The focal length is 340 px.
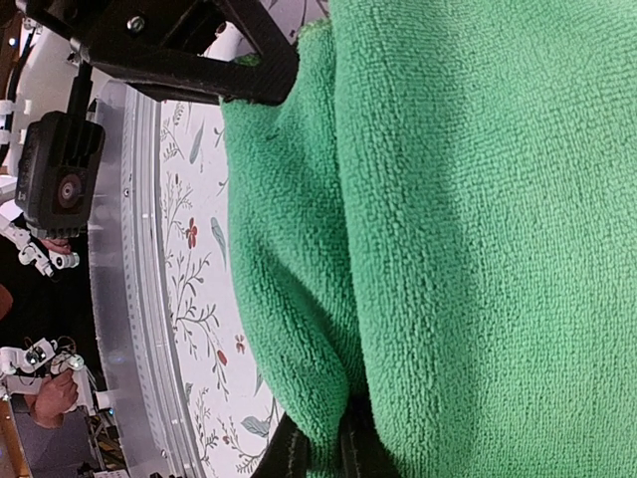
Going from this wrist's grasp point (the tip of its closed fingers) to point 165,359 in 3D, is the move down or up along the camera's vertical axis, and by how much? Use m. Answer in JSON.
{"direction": "down", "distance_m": 0.052}

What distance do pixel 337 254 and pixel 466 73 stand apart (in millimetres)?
56

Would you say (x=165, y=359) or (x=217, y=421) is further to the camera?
(x=165, y=359)

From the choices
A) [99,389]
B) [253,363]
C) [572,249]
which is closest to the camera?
[572,249]

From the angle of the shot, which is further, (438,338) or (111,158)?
(111,158)

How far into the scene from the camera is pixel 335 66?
0.261 feet

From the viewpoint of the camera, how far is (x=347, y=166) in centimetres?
7.4

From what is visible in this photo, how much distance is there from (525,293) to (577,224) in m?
0.02

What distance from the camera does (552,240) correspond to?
0.216 ft

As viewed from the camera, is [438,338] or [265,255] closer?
[438,338]

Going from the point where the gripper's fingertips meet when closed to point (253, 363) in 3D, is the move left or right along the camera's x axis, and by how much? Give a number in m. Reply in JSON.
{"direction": "left", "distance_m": 0.034}

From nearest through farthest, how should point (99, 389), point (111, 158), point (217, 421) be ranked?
1. point (217, 421)
2. point (111, 158)
3. point (99, 389)

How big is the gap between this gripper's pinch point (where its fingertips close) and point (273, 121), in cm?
8.9

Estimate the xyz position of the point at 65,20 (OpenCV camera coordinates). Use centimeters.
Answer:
(-9.4, -8.0, 8.2)

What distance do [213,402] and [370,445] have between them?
0.532 ft

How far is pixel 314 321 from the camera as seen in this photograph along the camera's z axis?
8.3 cm

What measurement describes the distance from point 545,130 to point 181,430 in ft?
1.03

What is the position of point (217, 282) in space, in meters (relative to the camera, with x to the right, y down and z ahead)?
(-0.057, 0.025, 0.181)

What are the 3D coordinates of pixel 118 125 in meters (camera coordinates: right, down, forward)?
(-0.284, -0.156, 0.404)

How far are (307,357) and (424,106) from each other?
0.07 metres

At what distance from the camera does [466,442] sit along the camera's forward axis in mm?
68

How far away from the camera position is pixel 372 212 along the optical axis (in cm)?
7.1

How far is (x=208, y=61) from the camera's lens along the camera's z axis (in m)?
0.10

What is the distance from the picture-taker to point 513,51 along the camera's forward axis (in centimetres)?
6.6

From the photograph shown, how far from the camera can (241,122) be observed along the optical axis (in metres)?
0.10

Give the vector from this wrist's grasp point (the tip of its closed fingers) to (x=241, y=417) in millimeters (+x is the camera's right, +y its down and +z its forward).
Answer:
(-46, 49, 76)

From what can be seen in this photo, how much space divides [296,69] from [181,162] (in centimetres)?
15.0
